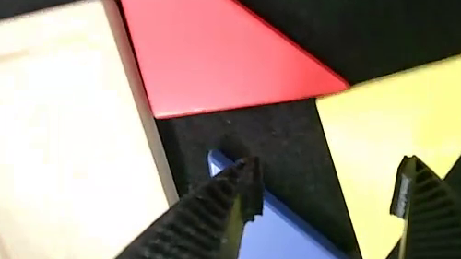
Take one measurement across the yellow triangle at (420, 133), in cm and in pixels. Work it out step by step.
Real size ≈ 4.4 cm
Edge pixels: (355, 85), (457, 160)
Size in the image = √((457 - 355)² + (160 - 85)²) = 127 px
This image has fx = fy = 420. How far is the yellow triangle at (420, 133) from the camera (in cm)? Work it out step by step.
Distance from the camera = focal length × real size / size in the image = 420 × 4.4 / 127 = 14.6 cm
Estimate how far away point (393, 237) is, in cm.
15.6
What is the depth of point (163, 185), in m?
0.162
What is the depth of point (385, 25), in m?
0.137
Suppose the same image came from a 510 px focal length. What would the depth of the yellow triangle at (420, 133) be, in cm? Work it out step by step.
Distance from the camera = focal length × real size / size in the image = 510 × 4.4 / 127 = 17.7 cm
